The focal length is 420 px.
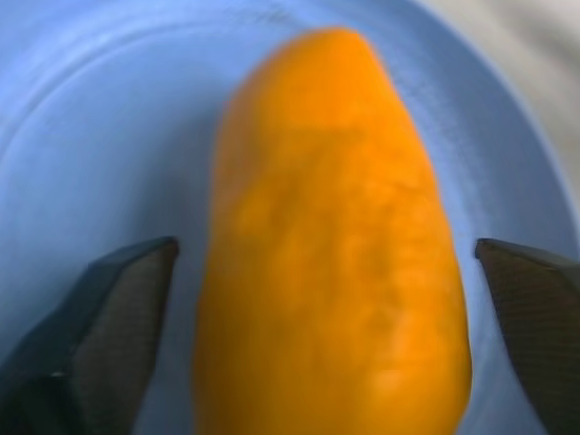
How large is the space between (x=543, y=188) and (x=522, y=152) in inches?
0.62

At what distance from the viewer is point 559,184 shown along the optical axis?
16.0 centimetres

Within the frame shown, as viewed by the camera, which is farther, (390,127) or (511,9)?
(511,9)

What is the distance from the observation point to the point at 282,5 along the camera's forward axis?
0.155 metres

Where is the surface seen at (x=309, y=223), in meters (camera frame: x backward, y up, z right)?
(-0.068, -0.001, 0.003)

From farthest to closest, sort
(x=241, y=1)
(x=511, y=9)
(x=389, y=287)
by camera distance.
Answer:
(x=511, y=9)
(x=241, y=1)
(x=389, y=287)

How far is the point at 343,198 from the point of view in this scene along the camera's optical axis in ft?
0.226

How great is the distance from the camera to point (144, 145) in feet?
0.418

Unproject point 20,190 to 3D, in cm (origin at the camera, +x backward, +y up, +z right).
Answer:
(-11.2, 0.7, -7.3)

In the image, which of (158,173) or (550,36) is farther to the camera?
(550,36)

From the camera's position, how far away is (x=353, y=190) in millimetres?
70

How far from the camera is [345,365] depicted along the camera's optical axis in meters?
0.061

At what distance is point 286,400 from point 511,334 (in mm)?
53

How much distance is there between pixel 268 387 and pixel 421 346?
0.080ft

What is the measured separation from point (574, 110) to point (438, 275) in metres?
0.172

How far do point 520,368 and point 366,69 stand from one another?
68 millimetres

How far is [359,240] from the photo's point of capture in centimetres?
6.7

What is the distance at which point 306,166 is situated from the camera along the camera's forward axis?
0.071 metres

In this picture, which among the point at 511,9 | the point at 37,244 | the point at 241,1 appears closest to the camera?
the point at 37,244

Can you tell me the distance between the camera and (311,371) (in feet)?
0.204

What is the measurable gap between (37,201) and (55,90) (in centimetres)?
3.5

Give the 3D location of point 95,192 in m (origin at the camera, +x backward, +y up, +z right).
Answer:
(-0.118, 0.007, -0.056)

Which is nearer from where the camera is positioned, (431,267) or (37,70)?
(431,267)
